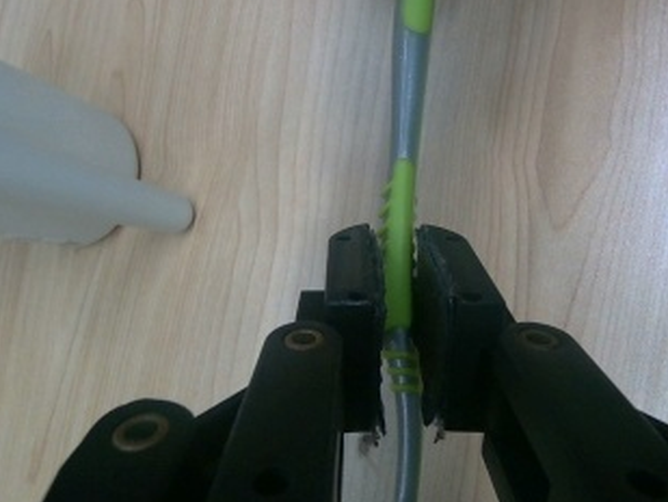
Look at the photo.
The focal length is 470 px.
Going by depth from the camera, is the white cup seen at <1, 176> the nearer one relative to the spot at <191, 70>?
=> yes
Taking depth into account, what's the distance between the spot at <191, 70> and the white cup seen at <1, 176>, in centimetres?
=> 11.9 centimetres
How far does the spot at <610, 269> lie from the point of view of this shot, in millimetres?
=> 150 millimetres
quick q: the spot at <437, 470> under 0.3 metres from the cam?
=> yes
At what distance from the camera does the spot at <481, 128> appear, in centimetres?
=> 17.2 centimetres
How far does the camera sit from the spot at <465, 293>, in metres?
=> 0.079 metres
